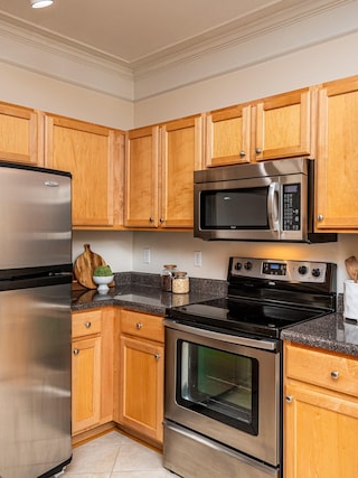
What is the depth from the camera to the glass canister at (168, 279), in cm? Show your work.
Edges: (170, 264), (166, 291)
Actual span parallel to the image plane: about 20.6 cm
Apparent span = sqrt((170 - 166)^2 + (291 - 264)^2) = 27 px
Focal length: about 410 px
Depth = focal length * actual span / apparent span = 410 * 20.6 / 27 = 312.8 cm
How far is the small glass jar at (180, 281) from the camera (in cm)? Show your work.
Edges: (180, 271), (180, 294)
Actual span parallel to the image plane: about 16.3 cm
Apparent span = 294 - 271 = 23 px
Depth = focal length * actual span / apparent span = 410 * 16.3 / 23 = 290.6 cm
